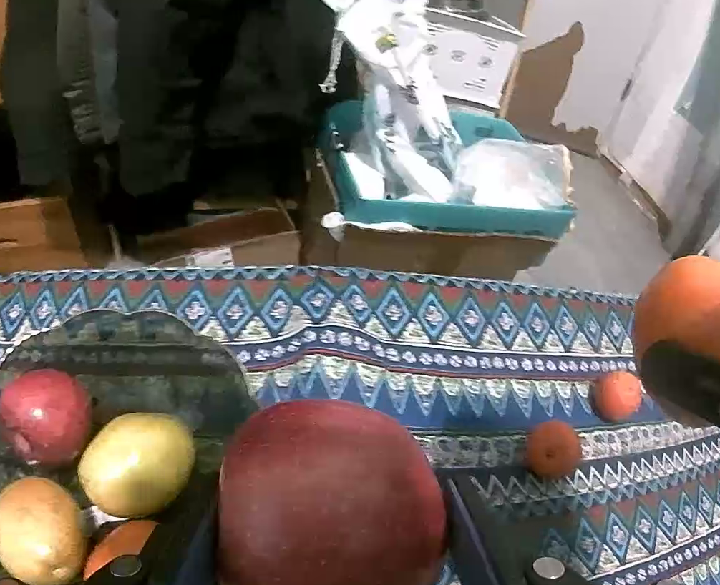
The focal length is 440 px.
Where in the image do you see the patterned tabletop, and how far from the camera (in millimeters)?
(409, 327), 368 millimeters

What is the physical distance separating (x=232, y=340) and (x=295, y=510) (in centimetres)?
27.3

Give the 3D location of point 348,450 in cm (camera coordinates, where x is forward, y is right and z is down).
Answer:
(9.3, -0.2, 3.5)

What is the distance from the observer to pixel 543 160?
584 millimetres

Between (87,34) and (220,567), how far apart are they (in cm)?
58.6

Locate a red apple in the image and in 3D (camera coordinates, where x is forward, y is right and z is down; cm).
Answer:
(331, 520), at (8.2, -0.6, 4.7)

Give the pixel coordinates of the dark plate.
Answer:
(166,342)

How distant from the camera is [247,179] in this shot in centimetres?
82.1

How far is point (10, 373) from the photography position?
0.806 ft

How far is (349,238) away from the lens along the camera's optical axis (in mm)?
569

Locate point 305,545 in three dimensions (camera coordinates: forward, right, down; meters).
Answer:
(0.079, -0.011, 0.052)

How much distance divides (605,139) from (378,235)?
1766 mm

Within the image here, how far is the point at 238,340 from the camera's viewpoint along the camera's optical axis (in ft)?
1.118

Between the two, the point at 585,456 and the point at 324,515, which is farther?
the point at 585,456

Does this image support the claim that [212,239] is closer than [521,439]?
No

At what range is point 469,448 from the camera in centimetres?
31.3

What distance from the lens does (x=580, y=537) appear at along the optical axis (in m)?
0.278

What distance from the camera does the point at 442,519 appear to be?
95mm

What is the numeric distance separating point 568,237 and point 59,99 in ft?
4.359

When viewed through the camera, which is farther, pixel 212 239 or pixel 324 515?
pixel 212 239
